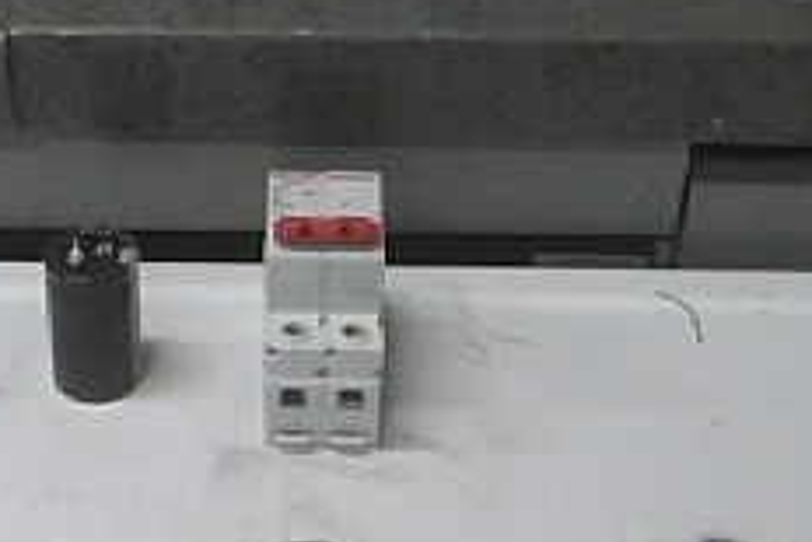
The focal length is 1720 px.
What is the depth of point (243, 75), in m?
0.557
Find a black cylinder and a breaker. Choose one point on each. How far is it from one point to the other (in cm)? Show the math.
Black cylinder: pixel (89, 260), depth ≈ 52.8 cm
Breaker: pixel (323, 215), depth ≈ 50.8 cm
Offset across the image ≈ 7.1 cm
Depth offset = 52.8 − 50.8 = 2.0 cm
Straight-line distance = √(offset across the image² + depth offset²) = √(7.1² + 2.0²) = 7.4 cm
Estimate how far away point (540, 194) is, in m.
0.590
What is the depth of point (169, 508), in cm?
51.4
